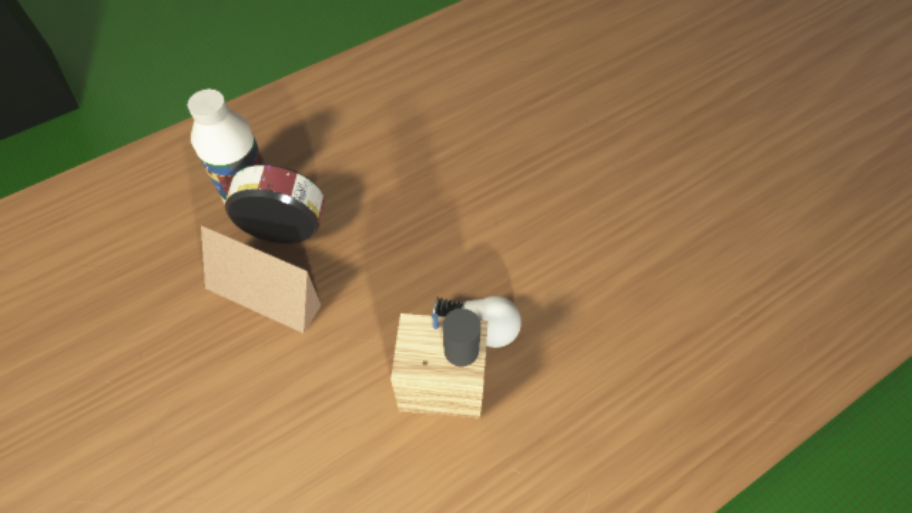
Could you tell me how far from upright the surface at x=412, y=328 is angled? 90°
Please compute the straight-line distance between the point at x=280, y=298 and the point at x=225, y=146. 142 millimetres
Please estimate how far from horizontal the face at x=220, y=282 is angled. 65°
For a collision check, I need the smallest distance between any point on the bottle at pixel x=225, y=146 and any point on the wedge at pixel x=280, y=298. 58 millimetres
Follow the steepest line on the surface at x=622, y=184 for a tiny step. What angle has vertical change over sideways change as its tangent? 0°
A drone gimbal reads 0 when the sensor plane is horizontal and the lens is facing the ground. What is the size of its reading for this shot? 30°
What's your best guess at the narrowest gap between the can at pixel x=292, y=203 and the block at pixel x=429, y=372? 137 millimetres
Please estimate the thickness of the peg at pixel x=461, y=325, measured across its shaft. 27 millimetres
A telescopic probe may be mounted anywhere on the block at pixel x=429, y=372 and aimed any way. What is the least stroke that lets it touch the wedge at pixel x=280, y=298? 92 millimetres
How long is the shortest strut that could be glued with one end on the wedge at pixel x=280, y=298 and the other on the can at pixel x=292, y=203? 26 millimetres
